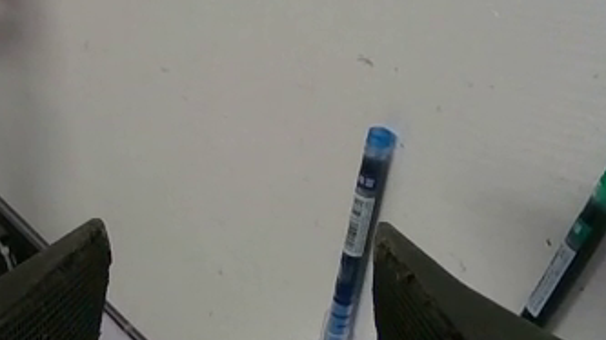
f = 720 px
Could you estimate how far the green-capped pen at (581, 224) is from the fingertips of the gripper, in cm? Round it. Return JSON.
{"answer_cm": 12}
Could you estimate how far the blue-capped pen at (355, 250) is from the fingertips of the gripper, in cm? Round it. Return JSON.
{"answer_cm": 16}
